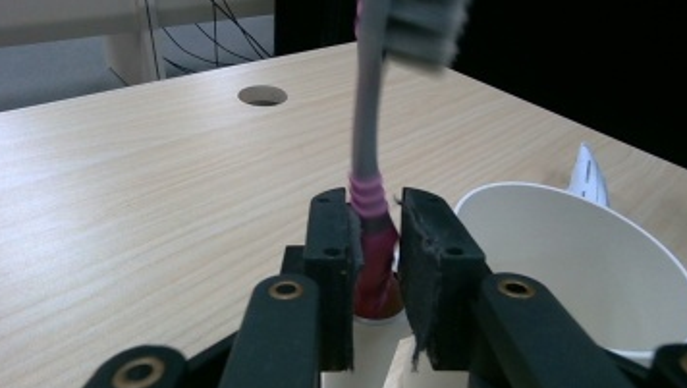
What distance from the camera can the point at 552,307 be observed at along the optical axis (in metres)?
0.06

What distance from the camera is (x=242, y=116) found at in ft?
1.27

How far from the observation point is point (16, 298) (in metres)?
0.21

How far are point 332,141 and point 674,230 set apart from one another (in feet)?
0.91

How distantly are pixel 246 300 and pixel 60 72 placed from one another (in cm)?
221.3

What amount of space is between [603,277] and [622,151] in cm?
31.5

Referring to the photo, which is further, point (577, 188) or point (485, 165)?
point (485, 165)

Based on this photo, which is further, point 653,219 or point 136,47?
point 136,47

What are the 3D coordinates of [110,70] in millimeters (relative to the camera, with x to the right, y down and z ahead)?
(-1090, -579, 1947)

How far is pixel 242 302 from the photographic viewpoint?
222 mm

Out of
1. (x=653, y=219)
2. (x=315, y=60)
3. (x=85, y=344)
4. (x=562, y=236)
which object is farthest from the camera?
(x=315, y=60)

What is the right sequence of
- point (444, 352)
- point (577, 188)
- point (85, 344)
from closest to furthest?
point (444, 352) → point (85, 344) → point (577, 188)

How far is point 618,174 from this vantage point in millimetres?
375

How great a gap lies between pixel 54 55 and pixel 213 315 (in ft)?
8.00

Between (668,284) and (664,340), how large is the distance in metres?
0.02

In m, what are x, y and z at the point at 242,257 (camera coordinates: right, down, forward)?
(-0.060, 0.038, 0.248)

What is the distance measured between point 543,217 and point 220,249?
0.18m

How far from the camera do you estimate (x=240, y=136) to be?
359 mm

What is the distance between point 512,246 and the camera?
0.581ft

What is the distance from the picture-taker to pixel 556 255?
0.17 metres

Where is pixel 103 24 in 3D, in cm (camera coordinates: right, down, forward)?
(-79.7, -56.4, 137.6)

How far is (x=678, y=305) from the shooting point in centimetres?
13.0

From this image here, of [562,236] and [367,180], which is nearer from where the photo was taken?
[367,180]
